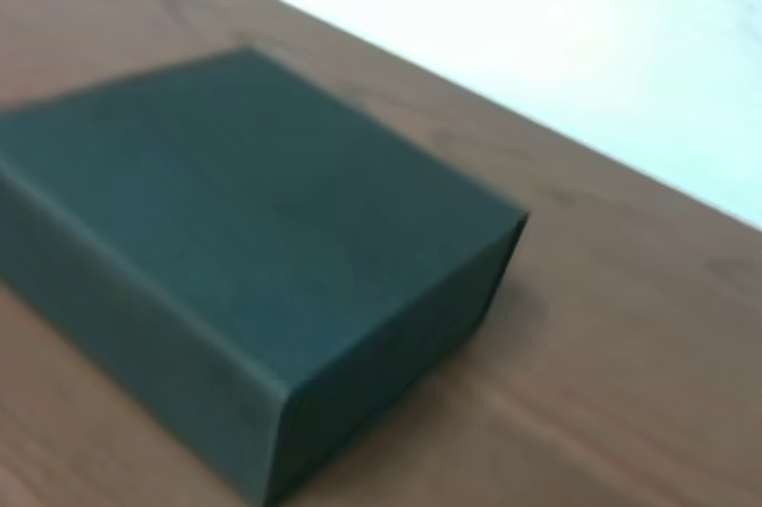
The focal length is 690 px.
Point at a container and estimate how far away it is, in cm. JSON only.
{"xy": [234, 238], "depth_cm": 28.1}
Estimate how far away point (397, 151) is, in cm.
35.8
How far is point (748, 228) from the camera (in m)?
0.582
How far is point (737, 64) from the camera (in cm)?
54.7
